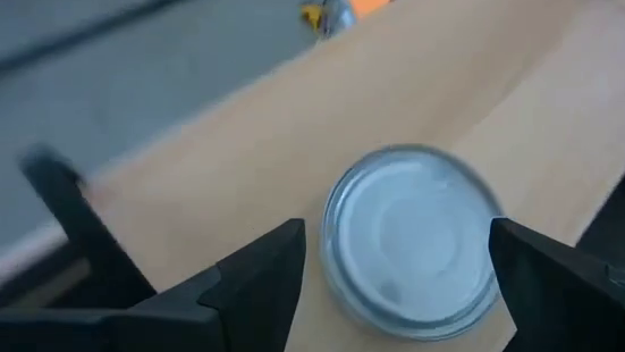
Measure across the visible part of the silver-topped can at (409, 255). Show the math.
Real size ≈ 9.3 cm
Opposite edges: (407, 337), (413, 145)
Apparent size = √((413 - 407)² + (337 - 145)²) = 192 px
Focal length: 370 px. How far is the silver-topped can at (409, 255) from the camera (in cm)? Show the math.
Distance = focal length × real size / apparent size = 370 × 9.3 / 192 = 17.9 cm
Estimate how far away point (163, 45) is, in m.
1.282
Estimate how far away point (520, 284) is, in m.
0.086
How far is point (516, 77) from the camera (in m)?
0.252
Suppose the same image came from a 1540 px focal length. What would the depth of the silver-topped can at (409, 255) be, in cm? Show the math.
Distance = focal length × real size / apparent size = 1540 × 9.3 / 192 = 74.6 cm
